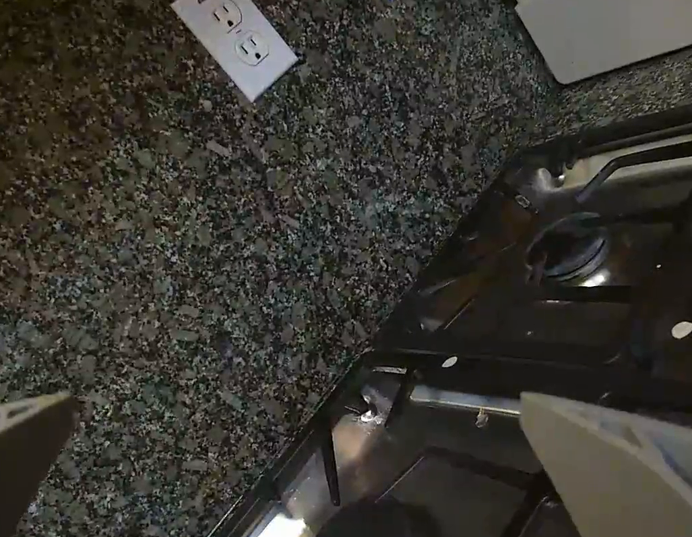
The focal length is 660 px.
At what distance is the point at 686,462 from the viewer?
0.082 m

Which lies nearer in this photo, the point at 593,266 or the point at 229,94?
the point at 593,266

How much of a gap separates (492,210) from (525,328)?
0.190 meters

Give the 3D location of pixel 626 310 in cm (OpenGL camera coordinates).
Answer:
(17.7, -2.7, -41.5)

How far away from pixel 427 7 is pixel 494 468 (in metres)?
0.511

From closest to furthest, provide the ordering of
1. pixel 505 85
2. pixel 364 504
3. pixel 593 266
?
pixel 364 504
pixel 593 266
pixel 505 85

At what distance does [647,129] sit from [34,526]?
0.588m

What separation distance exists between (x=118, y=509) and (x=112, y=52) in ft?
1.237

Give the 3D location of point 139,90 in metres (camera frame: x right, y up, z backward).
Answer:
(-0.174, 0.150, -0.534)

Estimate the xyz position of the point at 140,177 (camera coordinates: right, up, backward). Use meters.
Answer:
(-0.171, 0.075, -0.534)

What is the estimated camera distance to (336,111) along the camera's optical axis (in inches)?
25.03

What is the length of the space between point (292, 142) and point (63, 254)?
0.761ft

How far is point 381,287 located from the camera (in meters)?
0.657

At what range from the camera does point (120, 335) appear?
20.60 inches

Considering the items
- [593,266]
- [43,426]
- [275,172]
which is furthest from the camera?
[275,172]

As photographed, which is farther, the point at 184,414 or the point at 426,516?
the point at 184,414

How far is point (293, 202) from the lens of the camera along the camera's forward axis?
60.8 cm

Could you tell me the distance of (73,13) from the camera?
1.658 feet

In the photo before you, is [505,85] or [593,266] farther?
[505,85]

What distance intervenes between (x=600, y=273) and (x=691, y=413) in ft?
0.500

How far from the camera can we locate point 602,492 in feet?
0.286

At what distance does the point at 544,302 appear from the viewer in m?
0.477

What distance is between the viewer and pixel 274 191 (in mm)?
599
